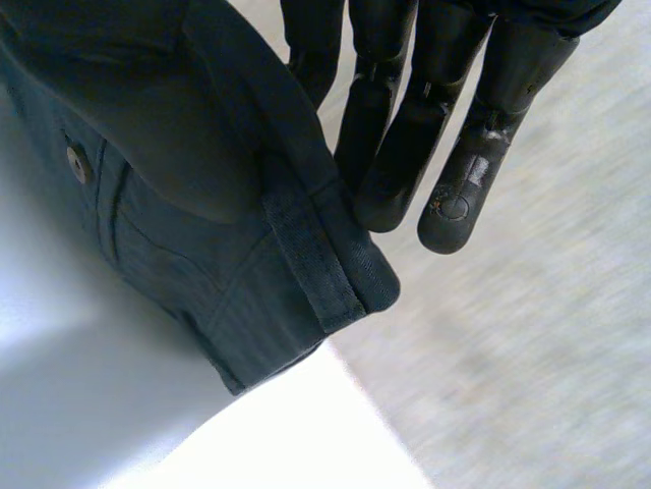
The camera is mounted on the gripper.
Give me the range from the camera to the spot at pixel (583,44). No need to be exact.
49 cm
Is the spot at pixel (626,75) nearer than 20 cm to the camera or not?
No
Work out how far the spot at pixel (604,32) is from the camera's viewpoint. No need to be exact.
48 cm
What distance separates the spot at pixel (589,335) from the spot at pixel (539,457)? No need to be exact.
17 cm
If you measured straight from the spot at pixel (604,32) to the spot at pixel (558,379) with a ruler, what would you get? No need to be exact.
43 cm
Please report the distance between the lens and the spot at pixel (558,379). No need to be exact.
51 cm
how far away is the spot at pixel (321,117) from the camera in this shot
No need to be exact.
58 cm
